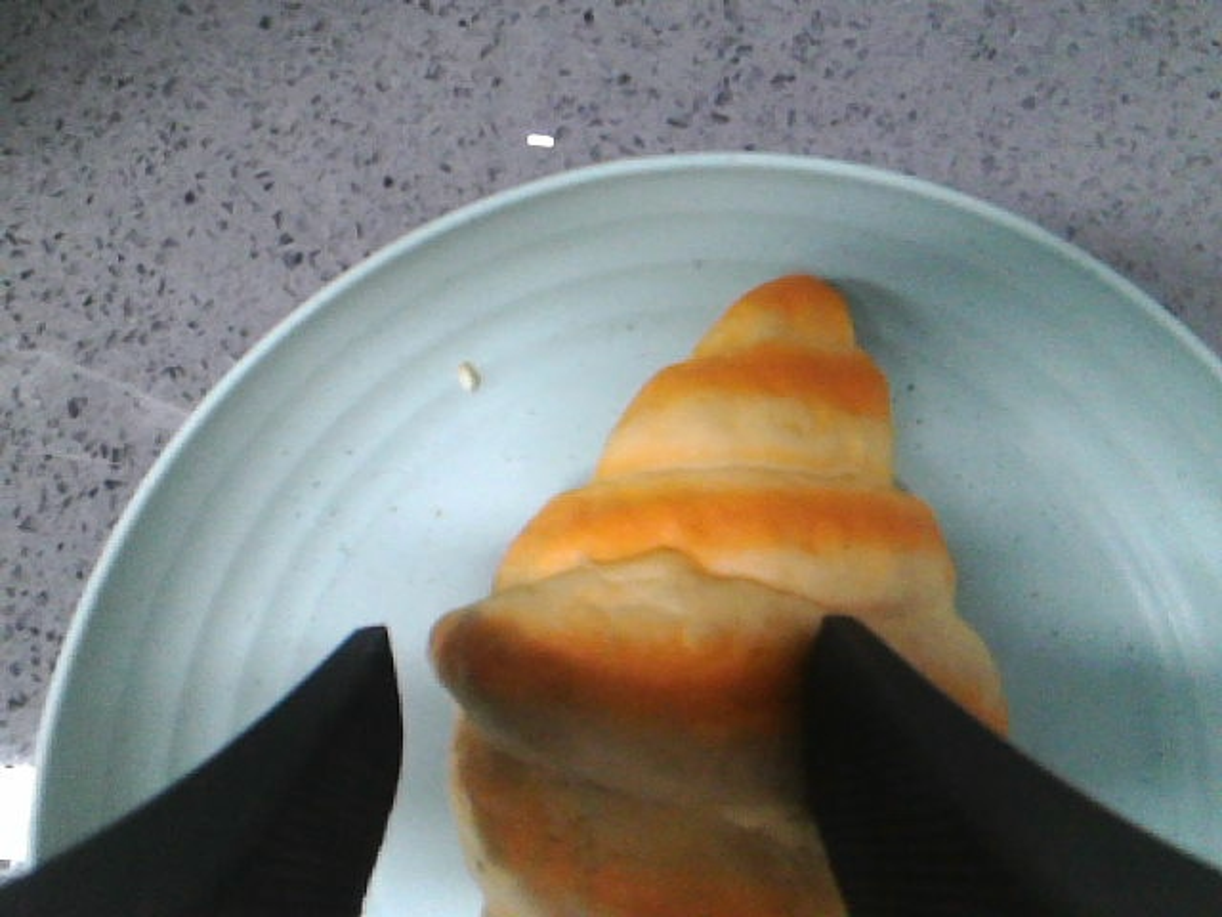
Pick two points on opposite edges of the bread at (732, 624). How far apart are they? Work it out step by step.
Actual span ≈ 7.6 cm
Endpoints: (457, 730), (944, 544)
Span in pixels = sqrt((944 - 457)^2 + (730 - 544)^2) = 521 px
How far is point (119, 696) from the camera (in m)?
0.14
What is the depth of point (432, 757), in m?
0.16
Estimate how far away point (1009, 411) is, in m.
0.16
